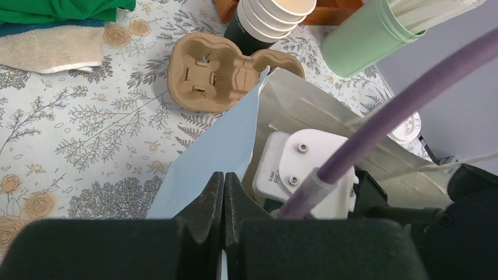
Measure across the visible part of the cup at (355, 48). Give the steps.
Actual size ≈ 15.1 cm
Endpoints: (330, 69), (395, 18)
Size in pixels = √((395 − 330)² + (69 − 18)²) = 83 px
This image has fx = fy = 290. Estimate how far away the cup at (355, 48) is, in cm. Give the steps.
Depth = focal length × actual size ÷ size in pixels = 290 × 15.1 ÷ 83 = 52.8 cm
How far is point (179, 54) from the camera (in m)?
0.38
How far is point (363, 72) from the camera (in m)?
0.64
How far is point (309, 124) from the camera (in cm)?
21.0
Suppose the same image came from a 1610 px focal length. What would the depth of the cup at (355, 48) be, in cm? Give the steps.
Depth = focal length × actual size ÷ size in pixels = 1610 × 15.1 ÷ 83 = 292.9 cm
